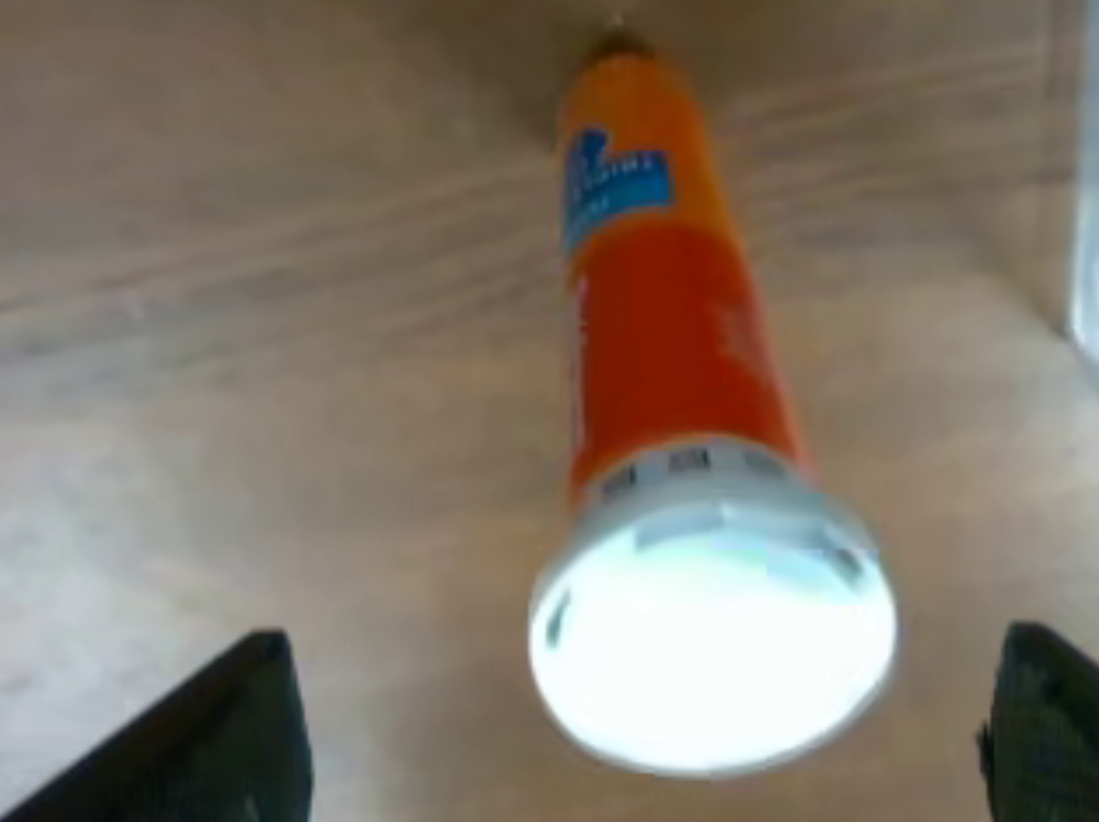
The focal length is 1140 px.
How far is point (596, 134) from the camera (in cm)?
19.2
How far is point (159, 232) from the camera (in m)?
0.232
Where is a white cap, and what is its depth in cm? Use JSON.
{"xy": [712, 603], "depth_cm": 10.8}
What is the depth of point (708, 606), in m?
0.108
